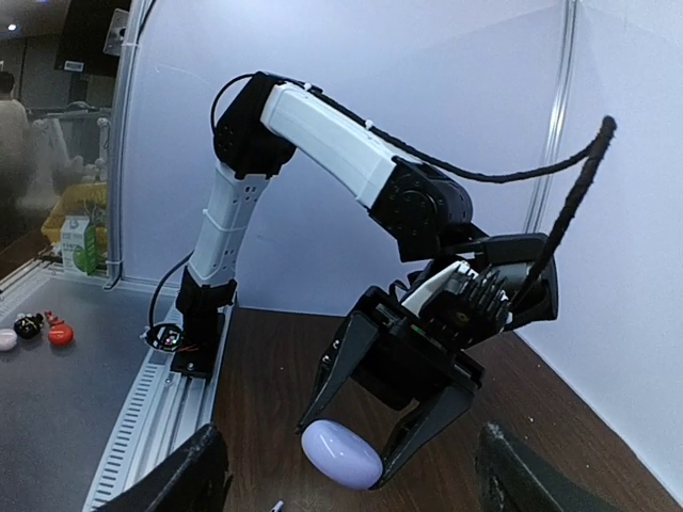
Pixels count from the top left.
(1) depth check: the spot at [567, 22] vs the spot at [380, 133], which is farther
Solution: The spot at [567, 22], it's more distant.
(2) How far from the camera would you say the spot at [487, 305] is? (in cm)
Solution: Roughly 16.0 centimetres from the viewpoint.
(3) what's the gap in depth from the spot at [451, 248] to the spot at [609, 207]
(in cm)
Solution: Roughly 36.0 centimetres farther from the camera.
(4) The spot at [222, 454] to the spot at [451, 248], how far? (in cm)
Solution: It comes to 22.6 centimetres.
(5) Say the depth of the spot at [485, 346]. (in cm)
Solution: Maybe 78.0 centimetres.
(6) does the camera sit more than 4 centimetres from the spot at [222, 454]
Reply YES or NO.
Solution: YES
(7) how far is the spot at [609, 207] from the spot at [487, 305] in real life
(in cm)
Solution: Looks like 69.8 centimetres.
